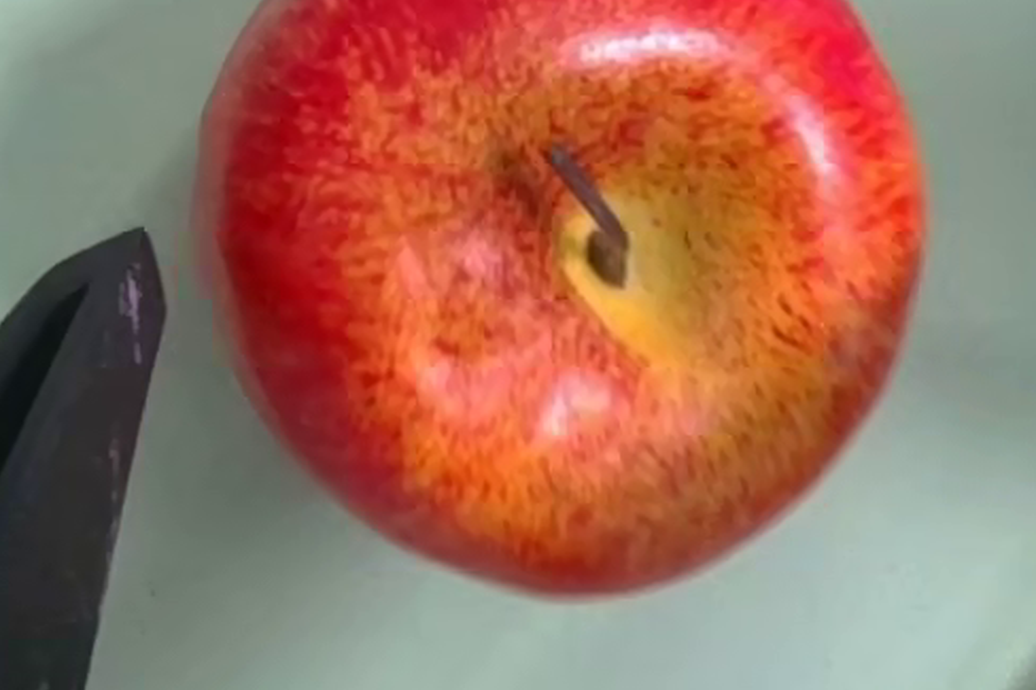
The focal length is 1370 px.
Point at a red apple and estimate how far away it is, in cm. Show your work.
Location: (557, 181)
Edges: (262, 4), (854, 427)
Apparent span = sqrt((854 - 262)^2 + (427 - 4)^2) = 728 px
Real span ≈ 7.1 cm
Distance from the camera = focal length * real span / apparent span = 1370 * 7.1 / 728 = 13.4 cm
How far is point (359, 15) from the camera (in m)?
0.121
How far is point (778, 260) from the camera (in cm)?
13.2
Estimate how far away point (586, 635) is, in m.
0.205
